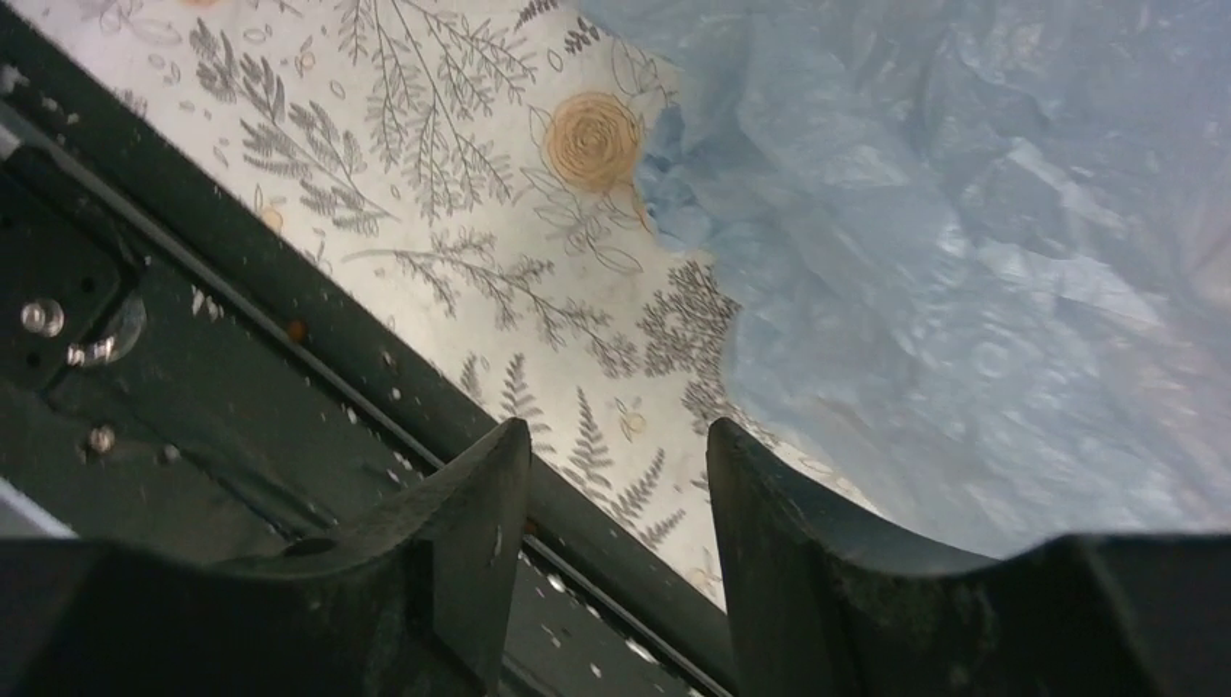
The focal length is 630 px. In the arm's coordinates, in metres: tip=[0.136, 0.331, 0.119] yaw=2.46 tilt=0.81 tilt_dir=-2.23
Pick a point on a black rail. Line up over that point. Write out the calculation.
Black rail: pixel (219, 378)
Where the gripper would land: (630, 380)
Offset right in the picture ≈ -0.175 m
Offset up in the picture ≈ 0.003 m
Picture right, in the arm's axes = (cos(yaw), sin(yaw)) = (cos(2.46), sin(2.46)) = (-0.777, 0.630)
Picture up, in the arm's axes = (-sin(yaw), cos(yaw)) = (-0.630, -0.777)
Move = offset right × picture right + offset up × picture up = -0.175 × (-0.777, 0.630) + 0.003 × (-0.630, -0.777) = (0.134, -0.113) m
New position = tip + move = (0.136, 0.331) + (0.134, -0.113) = (0.270, 0.218) m
Distance to move = √(0.134² + (-0.113)²) = 0.175 m
Lined up before moving (within 0.02 m)? 0.175 ≥ 0.02, so no
